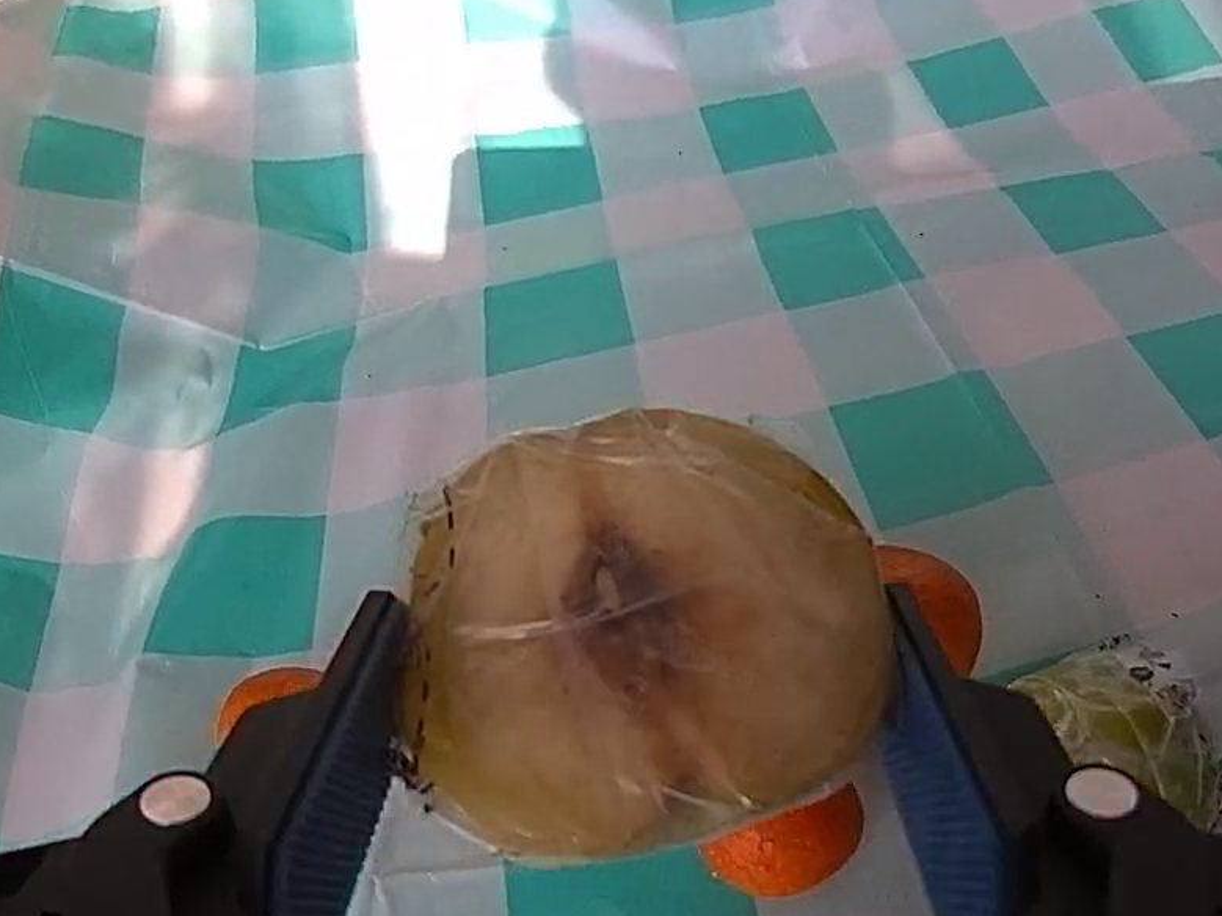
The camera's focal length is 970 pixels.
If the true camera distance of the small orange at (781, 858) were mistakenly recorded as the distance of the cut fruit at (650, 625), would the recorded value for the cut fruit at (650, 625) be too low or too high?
Too high
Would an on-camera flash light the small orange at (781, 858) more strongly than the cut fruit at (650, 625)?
No
